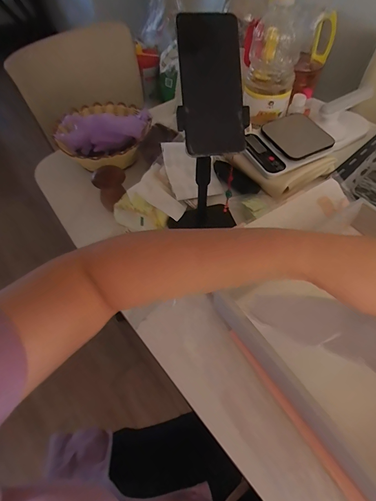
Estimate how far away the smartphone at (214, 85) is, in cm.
37.2
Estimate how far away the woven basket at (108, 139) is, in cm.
69.4
